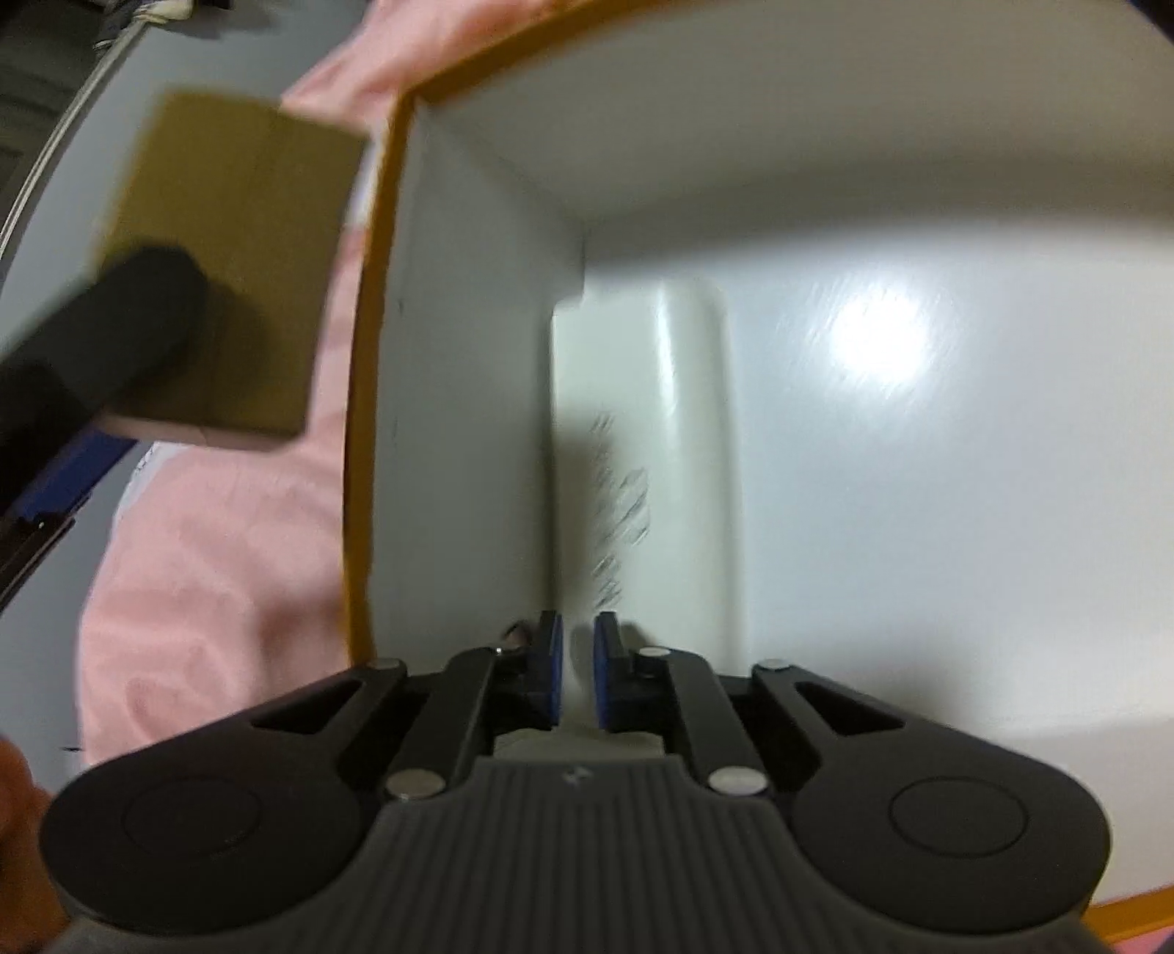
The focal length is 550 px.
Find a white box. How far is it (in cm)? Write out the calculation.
Pixel: (646, 439)
Edges: (555, 504), (737, 499)
Size in pixels = sqrt((737 - 555)^2 + (504 - 499)^2) = 182 px
True size: about 6.2 cm
Depth = focal length * true size / size in pixels = 550 * 6.2 / 182 = 18.7 cm
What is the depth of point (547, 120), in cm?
15.1
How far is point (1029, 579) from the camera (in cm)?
13.6
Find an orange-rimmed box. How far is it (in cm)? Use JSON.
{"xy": [366, 367], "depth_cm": 12.3}
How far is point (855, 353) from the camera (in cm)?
17.3
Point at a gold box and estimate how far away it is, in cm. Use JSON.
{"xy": [221, 294], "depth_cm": 5.9}
